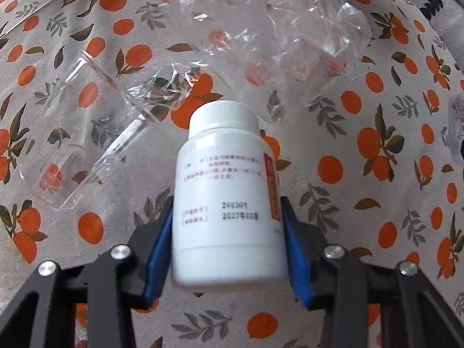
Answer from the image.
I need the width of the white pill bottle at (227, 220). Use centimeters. Around 4 cm, I'd say.
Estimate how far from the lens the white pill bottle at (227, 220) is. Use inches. Its depth is about 3 in.
